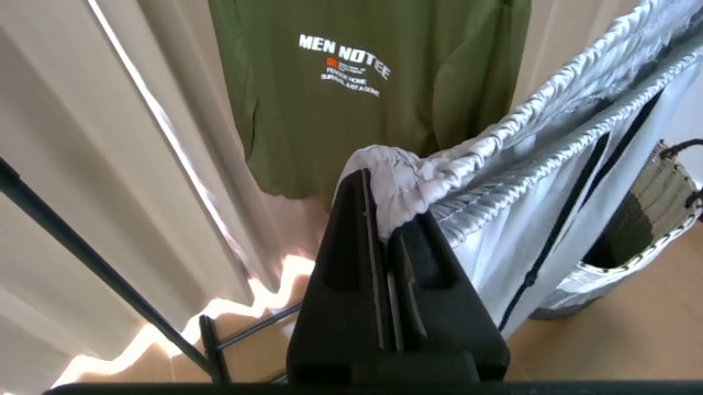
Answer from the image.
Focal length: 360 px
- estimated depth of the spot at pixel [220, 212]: 32.0 in.
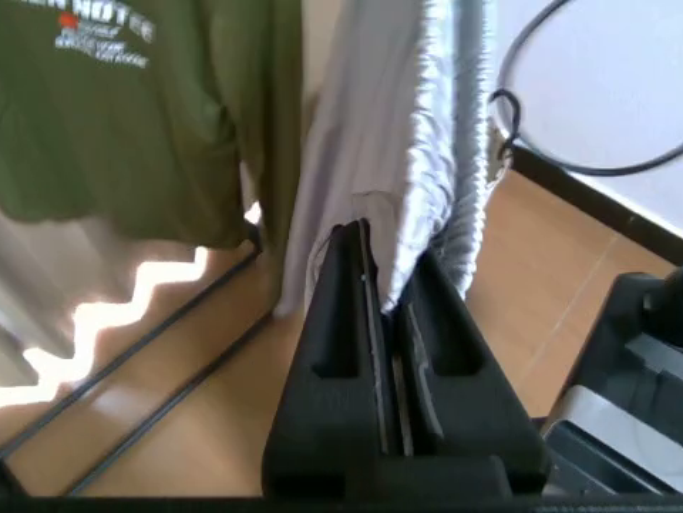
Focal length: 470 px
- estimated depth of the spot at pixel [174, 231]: 29.1 in.
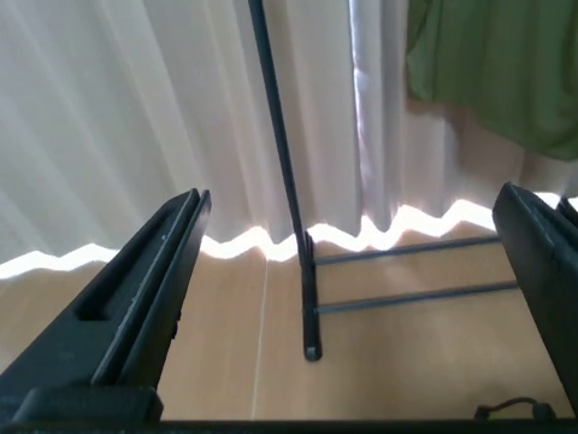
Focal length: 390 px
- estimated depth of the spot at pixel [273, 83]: 27.5 in.
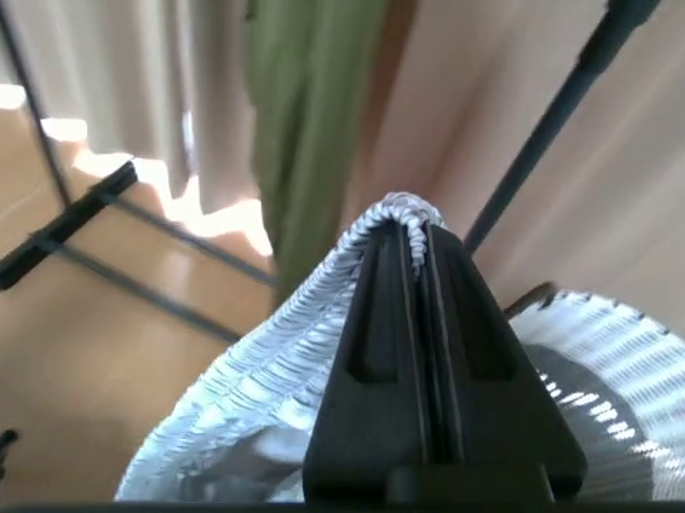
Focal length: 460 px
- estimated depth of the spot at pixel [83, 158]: 41.6 in.
